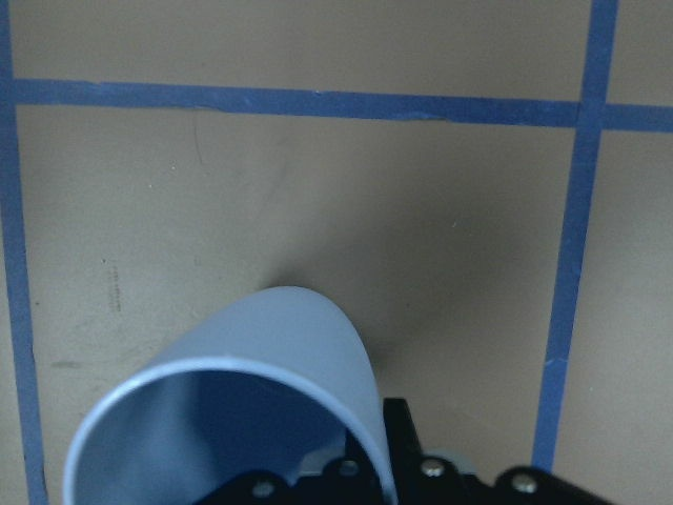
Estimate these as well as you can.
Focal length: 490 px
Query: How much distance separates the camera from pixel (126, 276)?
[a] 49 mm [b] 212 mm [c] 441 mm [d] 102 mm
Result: b
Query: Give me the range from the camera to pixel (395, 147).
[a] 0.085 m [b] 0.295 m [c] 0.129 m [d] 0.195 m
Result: d
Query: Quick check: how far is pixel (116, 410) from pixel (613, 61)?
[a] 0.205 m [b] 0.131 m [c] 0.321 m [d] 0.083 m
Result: a
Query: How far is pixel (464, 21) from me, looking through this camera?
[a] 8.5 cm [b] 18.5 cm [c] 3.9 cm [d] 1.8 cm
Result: b
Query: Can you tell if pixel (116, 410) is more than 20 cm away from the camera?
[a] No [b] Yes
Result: a
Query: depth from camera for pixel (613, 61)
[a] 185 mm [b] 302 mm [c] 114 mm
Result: a
